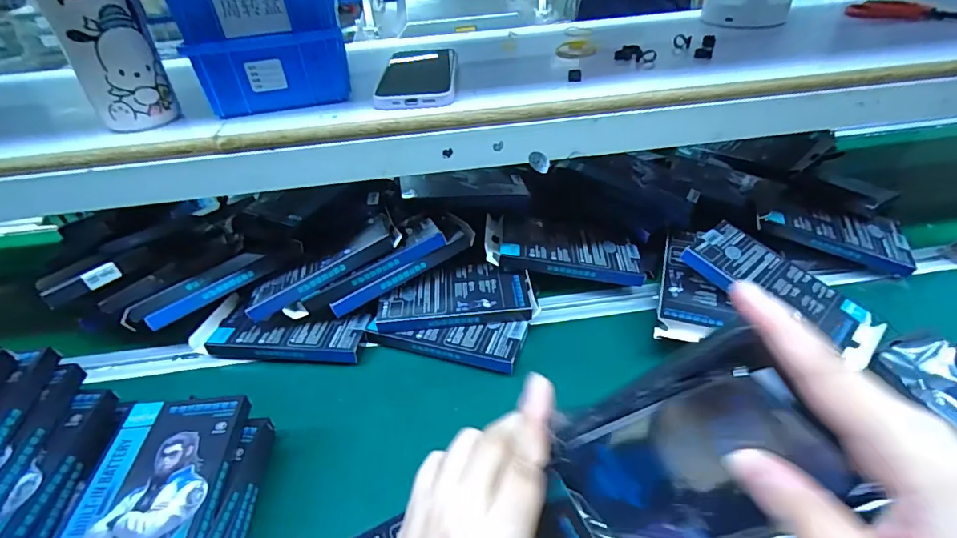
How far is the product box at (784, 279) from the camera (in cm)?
48.6
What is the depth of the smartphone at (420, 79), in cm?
47.2
